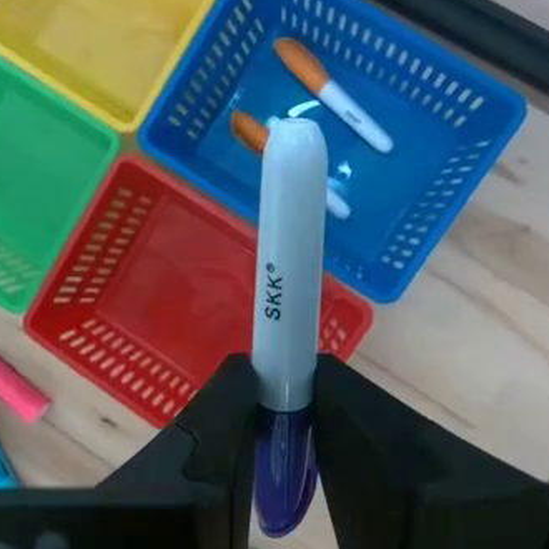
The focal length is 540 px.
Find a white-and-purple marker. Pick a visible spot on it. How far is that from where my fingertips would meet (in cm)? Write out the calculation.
Where the fingertips would meet: pixel (282, 371), depth ≈ 10.9 cm
White-and-purple marker: pixel (286, 311), depth ≈ 9.0 cm
Ahead = object depth − fingertip depth = 9.0 − 10.9 = -1.9 cm
Right of the fingertips ≈ -0.1 cm
Down from the fingertips ≈ -1.3 cm
Straight-line distance = √(ahead² + right² + down²) = √((-1.9)² + (-0.1)² + (-1.3)²) = 2.3 cm
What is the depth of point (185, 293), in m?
0.332
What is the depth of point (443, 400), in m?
0.310
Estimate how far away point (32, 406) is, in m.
0.338
